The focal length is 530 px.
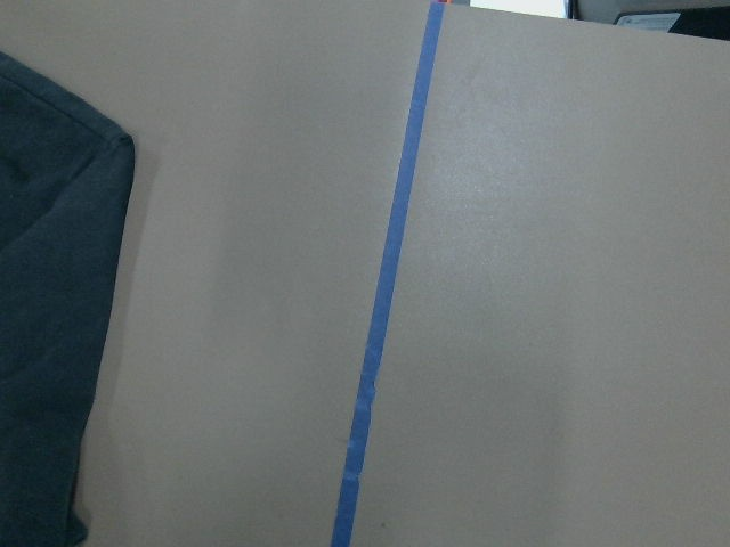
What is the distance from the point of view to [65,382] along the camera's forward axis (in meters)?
0.300

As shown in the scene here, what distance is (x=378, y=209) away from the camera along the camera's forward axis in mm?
334

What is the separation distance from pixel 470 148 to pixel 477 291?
96 millimetres

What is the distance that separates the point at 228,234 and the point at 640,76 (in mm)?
297

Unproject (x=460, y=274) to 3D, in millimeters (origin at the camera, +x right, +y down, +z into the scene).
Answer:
(57, 1, 322)

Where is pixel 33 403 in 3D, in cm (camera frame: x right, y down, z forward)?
(-18.8, 7.5, 29.7)

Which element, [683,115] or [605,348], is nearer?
[605,348]

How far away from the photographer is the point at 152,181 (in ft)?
1.118

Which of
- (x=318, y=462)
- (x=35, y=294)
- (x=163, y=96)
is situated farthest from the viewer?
(x=163, y=96)

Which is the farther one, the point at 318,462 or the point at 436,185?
the point at 436,185

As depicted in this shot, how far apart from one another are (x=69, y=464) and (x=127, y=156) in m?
0.187

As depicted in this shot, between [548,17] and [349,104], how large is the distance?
157 millimetres

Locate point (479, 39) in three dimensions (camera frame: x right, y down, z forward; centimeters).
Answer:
(7.9, -16.3, 36.9)

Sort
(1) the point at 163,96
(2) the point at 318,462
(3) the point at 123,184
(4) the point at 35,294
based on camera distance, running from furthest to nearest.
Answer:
1. (1) the point at 163,96
2. (3) the point at 123,184
3. (4) the point at 35,294
4. (2) the point at 318,462

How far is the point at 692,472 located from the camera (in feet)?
0.953

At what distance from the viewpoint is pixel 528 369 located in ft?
1.005

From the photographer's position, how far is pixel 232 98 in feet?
1.171

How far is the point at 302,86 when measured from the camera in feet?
1.178

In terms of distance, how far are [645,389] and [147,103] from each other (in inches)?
14.24

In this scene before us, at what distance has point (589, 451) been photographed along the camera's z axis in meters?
0.294

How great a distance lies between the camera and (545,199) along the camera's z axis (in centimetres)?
33.6

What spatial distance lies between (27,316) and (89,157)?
0.107 meters

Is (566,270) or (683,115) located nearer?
(566,270)
